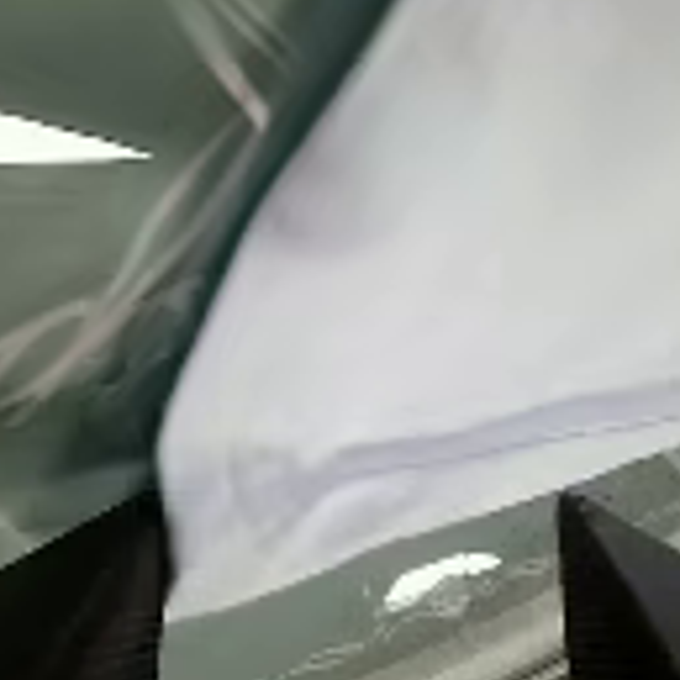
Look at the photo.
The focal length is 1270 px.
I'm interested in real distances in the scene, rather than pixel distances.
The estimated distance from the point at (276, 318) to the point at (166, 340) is 17 millimetres.
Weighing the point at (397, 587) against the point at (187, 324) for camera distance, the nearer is the point at (187, 324).
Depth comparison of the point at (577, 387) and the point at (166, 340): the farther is the point at (577, 387).
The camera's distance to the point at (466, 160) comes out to 169 millimetres.
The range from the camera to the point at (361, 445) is 212 millimetres.
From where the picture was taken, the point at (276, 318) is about 170 millimetres away.
